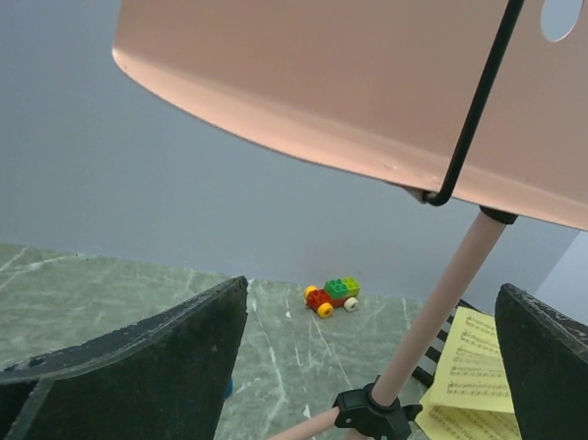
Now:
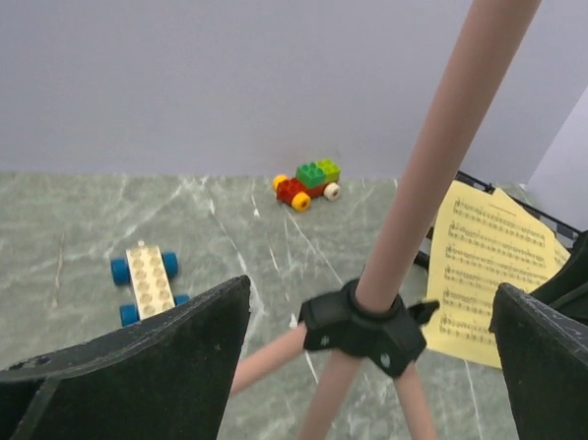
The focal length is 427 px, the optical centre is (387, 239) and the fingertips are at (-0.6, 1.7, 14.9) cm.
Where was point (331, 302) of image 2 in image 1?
[355, 395]
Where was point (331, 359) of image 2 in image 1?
[347, 436]
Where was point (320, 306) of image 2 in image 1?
[348, 397]
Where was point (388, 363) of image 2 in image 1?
out of view
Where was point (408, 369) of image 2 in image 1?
out of view
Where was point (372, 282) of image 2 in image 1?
[389, 378]
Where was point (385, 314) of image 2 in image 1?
[388, 408]
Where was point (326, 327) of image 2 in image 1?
[351, 410]
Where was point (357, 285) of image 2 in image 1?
[375, 383]
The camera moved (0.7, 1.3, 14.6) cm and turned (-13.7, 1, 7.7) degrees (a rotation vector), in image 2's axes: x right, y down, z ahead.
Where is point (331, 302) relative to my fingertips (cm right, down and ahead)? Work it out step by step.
Same point in image 1: (355, 395)
Lens distortion: small
Corrected for the turn = (355, 395) rotated by (13.7, -1, -7.7) degrees = (363, 290)
Disparity in x = 363 - 331 = 32 px
Pixels from centre = 363 - 387 = -24 px
Depth = (focal length · move right - pixels from centre · move ahead) / disparity = (427 · 0.7 - (-24) · 14.6) / 32 = (298.9 - (-350.4)) / 32 = 649.3 / 32 = 20.3 cm
Right of the camera = (x - centre x) · depth / focal length = (331 - 387) · 20.3 / 427 = -2.7 cm
Down from the camera = (y - centre y) · depth / focal length = (302 - 239) · 20.3 / 427 = 3.0 cm
From the fingertips = (right, down, depth) - fingertips = (-2.7, 3.0, 20.3) - (-0.6, 1.7, 14.9) = (-2.1, 1.3, 5.4) cm
Is that point where the fingertips would close? no
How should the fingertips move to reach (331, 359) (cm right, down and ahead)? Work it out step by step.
Same point in image 1: (347, 436)
Lens distortion: small
Corrected for the turn = (347, 436) rotated by (13.7, -1, -7.7) degrees = (361, 327)
Disparity in y = 327 - 359 = -32 px
Pixels from centre = 327 - 239 = 88 px
Depth = (focal length · move down - pixels from centre · move ahead) / disparity = (427 · 1.3 - 88 · 14.6) / (-32) = (555.1 - 1284.8) / (-32) = -729.7 / (-32) = 22.8 cm
Right of the camera = (x - centre x) · depth / focal length = (331 - 387) · 22.8 / 427 = -3.0 cm
Down from the camera = (y - centre y) · depth / focal length = (359 - 239) · 22.8 / 427 = 6.4 cm
From the fingertips = (right, down, depth) - fingertips = (-3.0, 6.4, 22.8) - (-0.6, 1.7, 14.9) = (-2.4, 4.7, 7.9) cm
Is that point where the fingertips would close? no
